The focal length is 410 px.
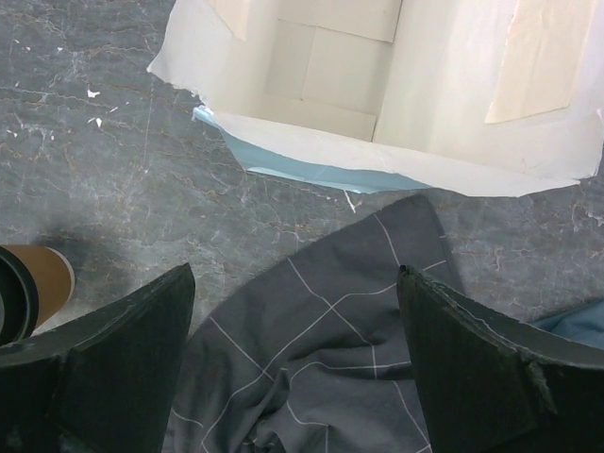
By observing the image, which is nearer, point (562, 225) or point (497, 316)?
point (497, 316)

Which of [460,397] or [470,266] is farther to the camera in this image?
[470,266]

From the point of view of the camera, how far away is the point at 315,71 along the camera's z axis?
1.205 ft

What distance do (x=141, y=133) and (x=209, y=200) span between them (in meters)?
0.084

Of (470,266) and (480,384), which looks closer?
(480,384)

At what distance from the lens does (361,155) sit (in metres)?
0.112

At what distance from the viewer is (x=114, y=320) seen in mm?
91

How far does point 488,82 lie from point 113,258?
0.327m

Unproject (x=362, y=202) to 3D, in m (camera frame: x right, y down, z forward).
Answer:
(0.056, -0.022, 0.379)

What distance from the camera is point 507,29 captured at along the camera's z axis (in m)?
0.167

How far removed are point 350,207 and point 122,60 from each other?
0.791 ft

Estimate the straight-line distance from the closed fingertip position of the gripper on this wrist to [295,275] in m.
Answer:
0.216

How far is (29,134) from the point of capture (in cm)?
35.4

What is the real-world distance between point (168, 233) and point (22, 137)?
152 mm

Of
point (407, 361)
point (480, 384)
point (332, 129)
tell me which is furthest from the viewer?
point (332, 129)

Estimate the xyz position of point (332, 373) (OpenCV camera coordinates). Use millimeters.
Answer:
(24, 118, 326)

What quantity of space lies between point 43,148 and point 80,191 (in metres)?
0.048

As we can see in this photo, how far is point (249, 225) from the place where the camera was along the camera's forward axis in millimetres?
373

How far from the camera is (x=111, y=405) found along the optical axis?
8.3 centimetres

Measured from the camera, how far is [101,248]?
0.364 metres

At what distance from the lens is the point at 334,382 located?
31.8 cm

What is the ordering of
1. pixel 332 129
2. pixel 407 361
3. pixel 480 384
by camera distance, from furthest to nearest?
pixel 332 129 > pixel 407 361 > pixel 480 384

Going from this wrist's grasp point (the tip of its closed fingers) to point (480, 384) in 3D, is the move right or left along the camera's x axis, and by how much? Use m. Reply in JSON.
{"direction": "right", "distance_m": 0.039}

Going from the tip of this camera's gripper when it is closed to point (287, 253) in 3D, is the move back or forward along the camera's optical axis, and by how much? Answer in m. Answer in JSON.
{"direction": "forward", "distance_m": 0.227}

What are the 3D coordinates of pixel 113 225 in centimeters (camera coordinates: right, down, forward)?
(-16.9, -0.1, 36.4)

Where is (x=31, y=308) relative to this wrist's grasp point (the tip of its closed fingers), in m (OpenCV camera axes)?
(-0.182, 0.038, 0.125)
